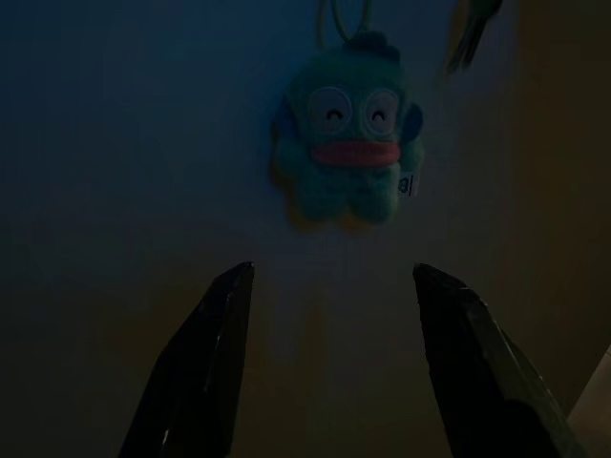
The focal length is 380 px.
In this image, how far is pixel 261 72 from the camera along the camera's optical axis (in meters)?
0.21

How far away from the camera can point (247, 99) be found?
0.695 feet

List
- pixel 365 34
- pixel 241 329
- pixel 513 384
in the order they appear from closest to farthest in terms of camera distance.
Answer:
pixel 513 384 → pixel 241 329 → pixel 365 34

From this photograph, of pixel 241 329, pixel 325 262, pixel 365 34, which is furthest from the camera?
pixel 325 262

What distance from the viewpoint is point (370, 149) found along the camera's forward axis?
0.668 ft

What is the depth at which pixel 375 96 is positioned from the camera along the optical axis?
0.643ft

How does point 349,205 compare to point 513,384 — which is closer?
point 513,384

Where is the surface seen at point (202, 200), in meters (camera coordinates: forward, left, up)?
(0.231, 0.063, 0.017)

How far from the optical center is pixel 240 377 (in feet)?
0.32

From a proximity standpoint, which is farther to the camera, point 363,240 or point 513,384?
point 363,240

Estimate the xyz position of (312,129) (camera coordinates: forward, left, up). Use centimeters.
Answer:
(20.3, -0.3, 5.3)

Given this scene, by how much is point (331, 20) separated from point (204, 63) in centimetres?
7.2

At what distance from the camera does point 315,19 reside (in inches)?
8.00

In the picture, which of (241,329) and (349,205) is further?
(349,205)

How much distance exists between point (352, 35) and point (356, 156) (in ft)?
0.23

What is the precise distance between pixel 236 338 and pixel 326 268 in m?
0.19

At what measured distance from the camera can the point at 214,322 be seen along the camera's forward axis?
7.9cm

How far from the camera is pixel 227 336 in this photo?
0.08 metres

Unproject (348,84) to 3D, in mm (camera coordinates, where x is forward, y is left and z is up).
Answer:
(193, -22, 74)

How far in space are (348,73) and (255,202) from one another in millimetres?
96

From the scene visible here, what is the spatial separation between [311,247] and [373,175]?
0.258 feet

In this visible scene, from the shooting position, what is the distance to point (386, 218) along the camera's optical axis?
22.8 centimetres

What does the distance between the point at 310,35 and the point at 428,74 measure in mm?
80
